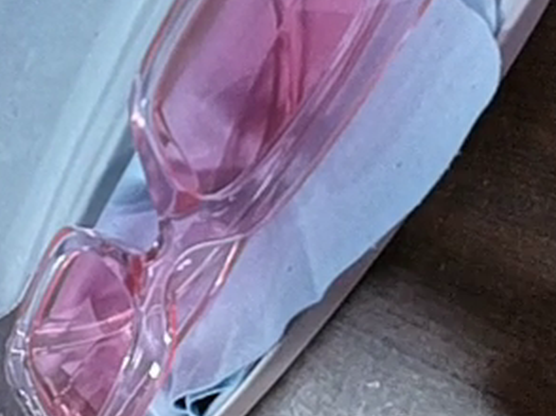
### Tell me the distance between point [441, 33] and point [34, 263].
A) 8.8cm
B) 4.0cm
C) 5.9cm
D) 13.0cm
D

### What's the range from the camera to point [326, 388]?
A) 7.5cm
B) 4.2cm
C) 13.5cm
C

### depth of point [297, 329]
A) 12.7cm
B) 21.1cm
A

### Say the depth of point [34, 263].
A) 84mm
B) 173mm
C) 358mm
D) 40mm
B

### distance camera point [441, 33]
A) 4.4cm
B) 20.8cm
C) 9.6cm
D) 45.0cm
C

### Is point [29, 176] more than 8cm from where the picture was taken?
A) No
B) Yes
B

